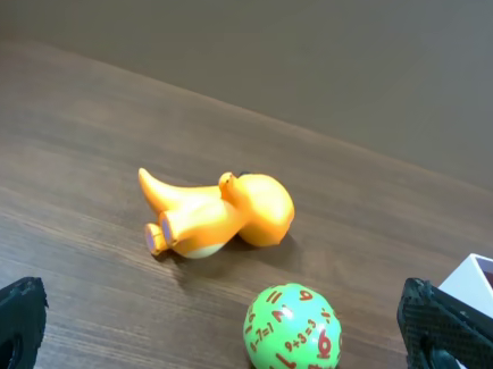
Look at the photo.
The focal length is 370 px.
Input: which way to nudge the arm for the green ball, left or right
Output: right
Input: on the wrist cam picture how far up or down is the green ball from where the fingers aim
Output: 4.8 in down
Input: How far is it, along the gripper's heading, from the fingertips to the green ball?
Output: 3.3 in
